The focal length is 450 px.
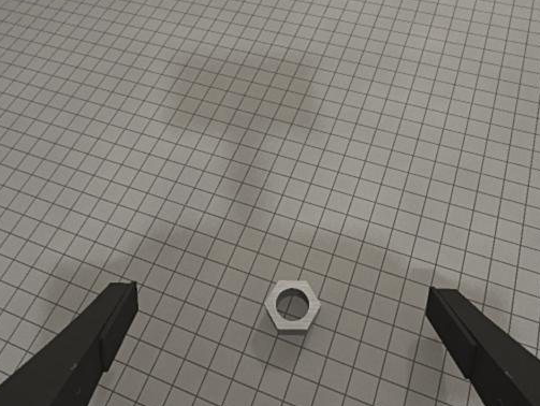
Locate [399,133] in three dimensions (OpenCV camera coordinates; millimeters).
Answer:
(54, -29, 189)

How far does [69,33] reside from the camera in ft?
0.764

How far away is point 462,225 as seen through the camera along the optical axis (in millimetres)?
167

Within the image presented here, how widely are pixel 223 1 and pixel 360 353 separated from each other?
188 mm

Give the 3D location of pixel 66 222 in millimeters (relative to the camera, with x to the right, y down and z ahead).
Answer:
(-81, 8, 177)

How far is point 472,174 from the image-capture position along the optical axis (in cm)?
17.8

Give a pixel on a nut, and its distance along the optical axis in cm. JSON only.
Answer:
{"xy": [294, 291], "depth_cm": 15.4}

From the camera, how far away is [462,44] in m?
0.212

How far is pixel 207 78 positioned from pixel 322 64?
54mm

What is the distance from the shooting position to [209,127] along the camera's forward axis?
197 millimetres

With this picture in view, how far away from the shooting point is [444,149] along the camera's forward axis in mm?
184

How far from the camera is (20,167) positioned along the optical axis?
0.192 meters

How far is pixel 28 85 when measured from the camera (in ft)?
0.709

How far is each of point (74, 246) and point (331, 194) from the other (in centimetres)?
10.1

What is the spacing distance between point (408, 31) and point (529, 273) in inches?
4.94
